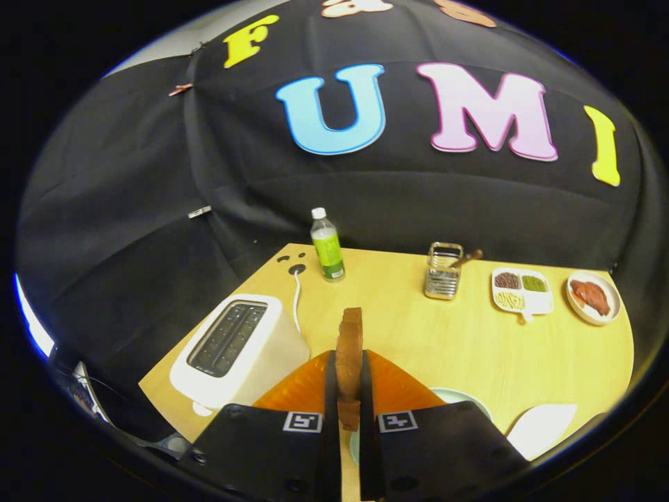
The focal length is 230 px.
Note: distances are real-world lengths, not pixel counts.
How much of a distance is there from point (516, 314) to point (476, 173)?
404 mm

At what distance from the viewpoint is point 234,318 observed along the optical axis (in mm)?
295

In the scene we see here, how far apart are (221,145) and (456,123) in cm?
84.7

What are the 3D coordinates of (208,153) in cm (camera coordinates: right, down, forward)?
(-54.6, -48.1, 78.2)

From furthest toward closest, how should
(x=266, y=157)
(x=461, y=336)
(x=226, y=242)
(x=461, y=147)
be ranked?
(x=226, y=242) → (x=266, y=157) → (x=461, y=147) → (x=461, y=336)

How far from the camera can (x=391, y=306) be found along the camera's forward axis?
47.0cm

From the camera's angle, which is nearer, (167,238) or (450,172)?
(450,172)

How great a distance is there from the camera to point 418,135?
48.7 cm

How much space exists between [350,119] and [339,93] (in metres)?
0.10

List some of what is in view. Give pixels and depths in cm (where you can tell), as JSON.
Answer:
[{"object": "pale plate", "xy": [456, 399], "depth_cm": 22.2}, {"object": "bread slice", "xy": [349, 355]}, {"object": "toaster", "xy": [238, 351], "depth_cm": 23.4}]

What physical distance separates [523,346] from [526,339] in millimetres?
19

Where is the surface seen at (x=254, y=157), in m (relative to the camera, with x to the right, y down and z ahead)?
(-0.299, -0.393, 0.736)

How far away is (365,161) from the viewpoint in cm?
59.1

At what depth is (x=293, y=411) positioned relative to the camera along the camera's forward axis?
0.07 metres

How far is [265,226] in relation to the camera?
904mm

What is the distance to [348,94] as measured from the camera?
1.599 ft

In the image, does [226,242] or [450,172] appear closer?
[450,172]

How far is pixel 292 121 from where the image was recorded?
0.60 m
